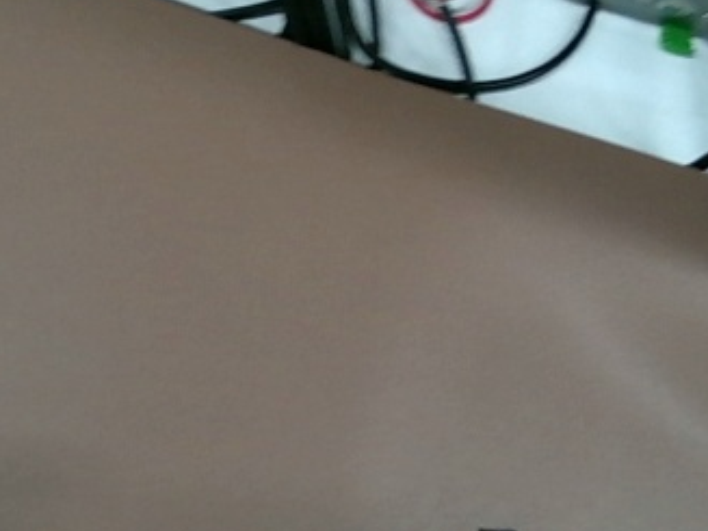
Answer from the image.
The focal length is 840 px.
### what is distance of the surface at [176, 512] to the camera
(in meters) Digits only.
0.299

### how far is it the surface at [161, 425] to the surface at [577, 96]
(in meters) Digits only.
0.243

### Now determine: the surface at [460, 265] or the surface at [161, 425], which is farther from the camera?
surface at [460, 265]

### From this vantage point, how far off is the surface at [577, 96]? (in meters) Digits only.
0.402

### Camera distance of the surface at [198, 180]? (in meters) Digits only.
0.330

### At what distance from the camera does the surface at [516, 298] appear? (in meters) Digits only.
0.356

